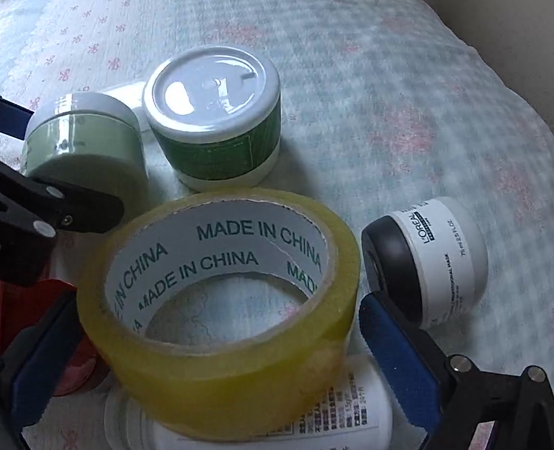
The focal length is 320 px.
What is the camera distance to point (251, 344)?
0.077 metres

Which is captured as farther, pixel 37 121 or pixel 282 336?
pixel 37 121

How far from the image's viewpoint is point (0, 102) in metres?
0.112

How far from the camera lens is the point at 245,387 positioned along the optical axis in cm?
7.3

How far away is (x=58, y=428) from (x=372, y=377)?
150mm

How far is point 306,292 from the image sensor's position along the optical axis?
0.453 ft

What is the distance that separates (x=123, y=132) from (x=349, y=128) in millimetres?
134

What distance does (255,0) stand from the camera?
0.864ft

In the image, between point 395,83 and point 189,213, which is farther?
point 395,83

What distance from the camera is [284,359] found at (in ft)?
0.243

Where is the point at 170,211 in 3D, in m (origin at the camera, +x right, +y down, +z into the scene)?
(-0.042, -0.005, 0.124)

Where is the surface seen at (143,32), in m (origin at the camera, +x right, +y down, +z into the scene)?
(-0.116, -0.176, 0.237)

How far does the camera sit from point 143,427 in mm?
95

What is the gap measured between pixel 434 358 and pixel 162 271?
0.362 ft

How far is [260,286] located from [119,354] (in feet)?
0.290

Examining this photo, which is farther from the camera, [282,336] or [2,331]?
[2,331]

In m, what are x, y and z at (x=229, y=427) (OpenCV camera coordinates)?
(-0.012, 0.061, 0.083)

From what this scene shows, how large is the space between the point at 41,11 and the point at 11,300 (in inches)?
15.82

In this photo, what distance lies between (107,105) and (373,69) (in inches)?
7.58

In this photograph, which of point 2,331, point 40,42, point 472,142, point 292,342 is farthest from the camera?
point 40,42

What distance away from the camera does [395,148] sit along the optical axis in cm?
19.1

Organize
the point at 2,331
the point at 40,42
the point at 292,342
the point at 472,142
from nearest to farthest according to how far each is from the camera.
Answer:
the point at 292,342
the point at 2,331
the point at 472,142
the point at 40,42

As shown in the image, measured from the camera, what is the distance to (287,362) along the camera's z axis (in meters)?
0.075
